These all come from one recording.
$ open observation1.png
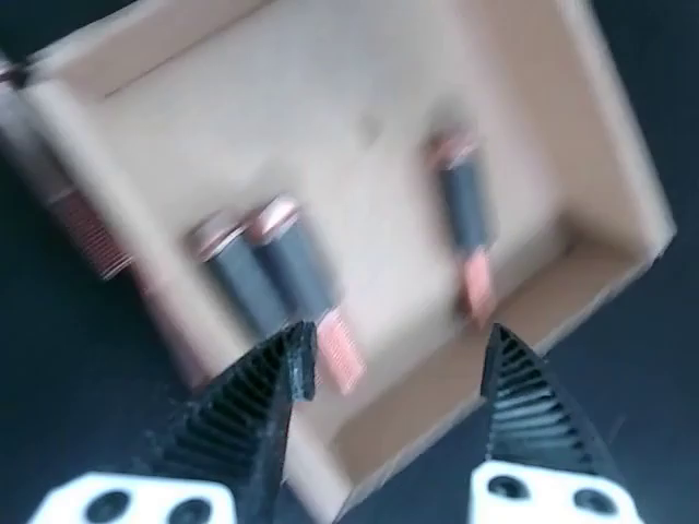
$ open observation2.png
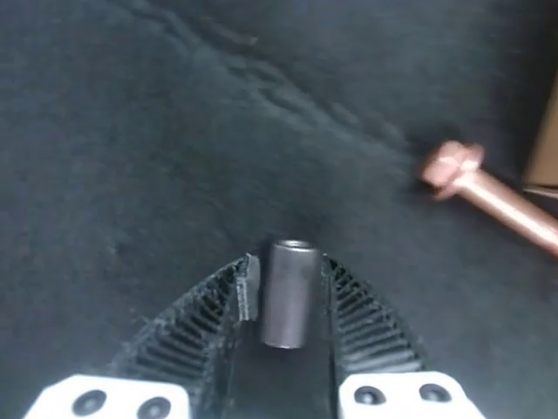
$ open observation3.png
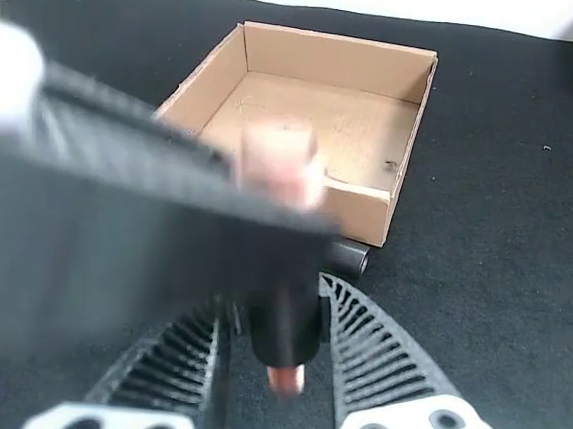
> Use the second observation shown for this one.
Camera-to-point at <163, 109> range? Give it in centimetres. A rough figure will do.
16
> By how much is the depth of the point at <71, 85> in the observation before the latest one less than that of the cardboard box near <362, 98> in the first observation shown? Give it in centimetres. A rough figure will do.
3
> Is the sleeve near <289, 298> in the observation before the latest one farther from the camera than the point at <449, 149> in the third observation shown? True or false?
False.
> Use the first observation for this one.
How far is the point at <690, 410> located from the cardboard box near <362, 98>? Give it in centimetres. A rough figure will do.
24
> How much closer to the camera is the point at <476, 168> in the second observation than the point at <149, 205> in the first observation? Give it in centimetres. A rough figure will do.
5
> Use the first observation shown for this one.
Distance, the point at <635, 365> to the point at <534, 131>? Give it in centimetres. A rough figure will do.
13
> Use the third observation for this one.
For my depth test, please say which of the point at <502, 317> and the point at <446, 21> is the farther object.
point at <446, 21>
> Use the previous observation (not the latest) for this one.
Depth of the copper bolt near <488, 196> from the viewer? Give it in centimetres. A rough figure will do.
12
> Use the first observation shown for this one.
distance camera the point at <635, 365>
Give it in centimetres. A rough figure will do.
25
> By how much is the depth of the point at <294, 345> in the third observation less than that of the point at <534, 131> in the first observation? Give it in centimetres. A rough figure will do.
9
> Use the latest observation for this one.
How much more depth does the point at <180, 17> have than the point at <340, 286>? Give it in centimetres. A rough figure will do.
36
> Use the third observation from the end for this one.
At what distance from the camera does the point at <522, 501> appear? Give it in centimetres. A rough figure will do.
7
